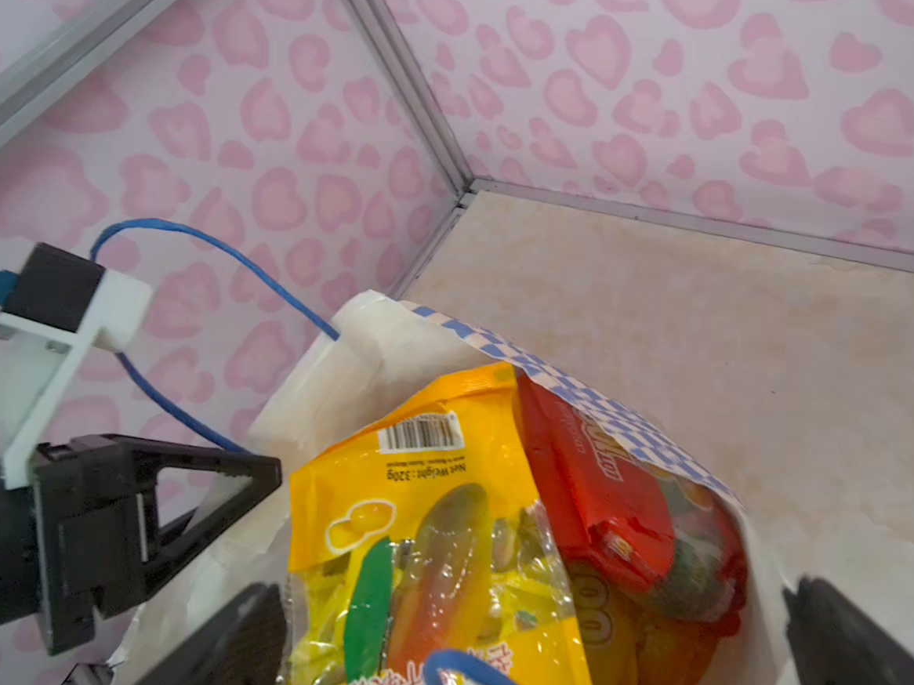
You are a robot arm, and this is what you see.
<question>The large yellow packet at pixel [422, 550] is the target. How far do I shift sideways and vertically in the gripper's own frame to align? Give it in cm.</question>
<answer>4.6 centimeters to the left, then 10.7 centimeters down</answer>
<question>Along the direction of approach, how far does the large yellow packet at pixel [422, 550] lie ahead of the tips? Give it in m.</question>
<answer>roughly 0.105 meters</answer>
